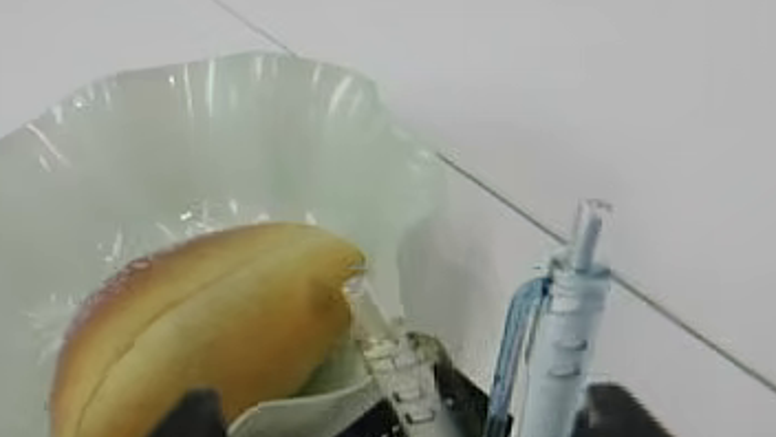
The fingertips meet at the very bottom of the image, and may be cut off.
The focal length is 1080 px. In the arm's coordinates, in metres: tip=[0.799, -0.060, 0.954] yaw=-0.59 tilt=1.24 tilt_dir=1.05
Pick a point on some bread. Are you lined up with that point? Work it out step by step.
Bread: pixel (234, 312)
Where the gripper would land, going straight down: below the picture
Offset right in the picture: about -0.073 m
Offset up in the picture: about 0.138 m
Picture right, in the arm's axes = (cos(yaw), sin(yaw)) = (cos(-0.59), sin(-0.59)) = (0.831, -0.556)
Picture up, in the arm's axes = (-sin(yaw), cos(yaw)) = (0.556, 0.831)
Move = offset right * picture right + offset up * picture up = -0.073 * (0.831, -0.556) + 0.138 * (0.556, 0.831) = (0.016, 0.155) m
Target = tip + move = (0.799, -0.060) + (0.016, 0.155) = (0.815, 0.095) m
Distance to move = sqrt(0.016^2 + 0.155^2) = 0.156 m
Lined up (within 0.02 m)? 0.156 >= 0.02, so no
